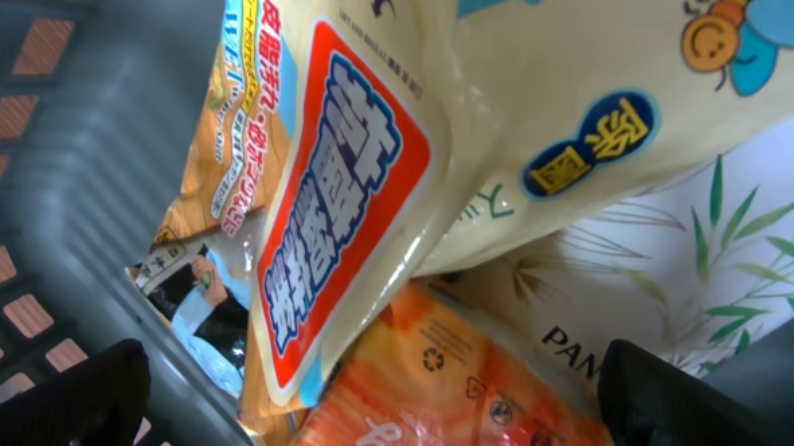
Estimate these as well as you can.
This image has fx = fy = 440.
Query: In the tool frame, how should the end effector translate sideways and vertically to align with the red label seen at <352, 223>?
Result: left by 0.2 centimetres; up by 3.1 centimetres
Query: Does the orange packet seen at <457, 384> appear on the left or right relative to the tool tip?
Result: right
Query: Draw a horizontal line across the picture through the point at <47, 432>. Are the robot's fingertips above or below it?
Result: above
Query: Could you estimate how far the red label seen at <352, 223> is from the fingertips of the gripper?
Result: 3.2 centimetres
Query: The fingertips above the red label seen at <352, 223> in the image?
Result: no
